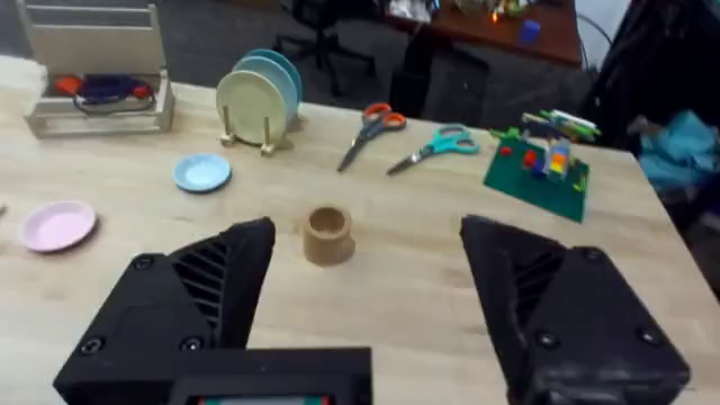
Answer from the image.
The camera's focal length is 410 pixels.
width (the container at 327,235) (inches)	2.3
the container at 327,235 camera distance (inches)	19.3
